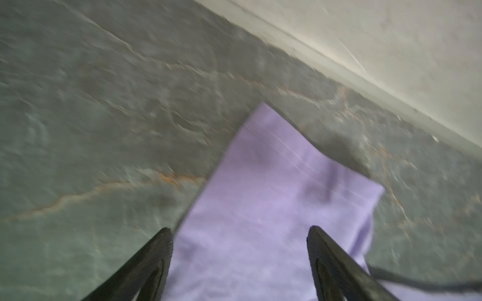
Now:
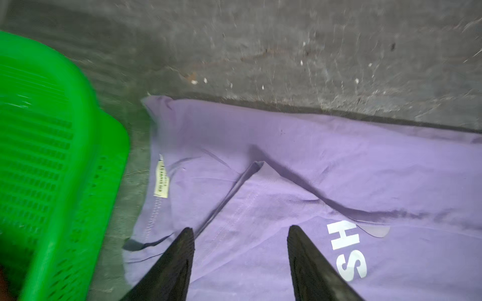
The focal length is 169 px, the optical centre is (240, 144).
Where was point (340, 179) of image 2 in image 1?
out of view
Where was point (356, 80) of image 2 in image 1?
out of view
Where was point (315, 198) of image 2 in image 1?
out of view
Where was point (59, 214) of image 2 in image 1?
out of view
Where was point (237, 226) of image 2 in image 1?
out of view
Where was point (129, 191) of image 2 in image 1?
out of view
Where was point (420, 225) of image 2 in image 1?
out of view
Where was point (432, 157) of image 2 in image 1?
out of view
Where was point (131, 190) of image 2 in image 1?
out of view
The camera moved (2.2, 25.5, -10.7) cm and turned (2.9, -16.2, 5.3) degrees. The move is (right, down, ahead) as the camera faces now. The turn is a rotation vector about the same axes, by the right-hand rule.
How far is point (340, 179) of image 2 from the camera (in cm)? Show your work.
Match in image 1: out of view, so can't triangulate
Depth by eye: about 19.9 cm
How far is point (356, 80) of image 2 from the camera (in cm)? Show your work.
Match in image 1: out of view, so can't triangulate
Depth by eye: about 21.2 cm
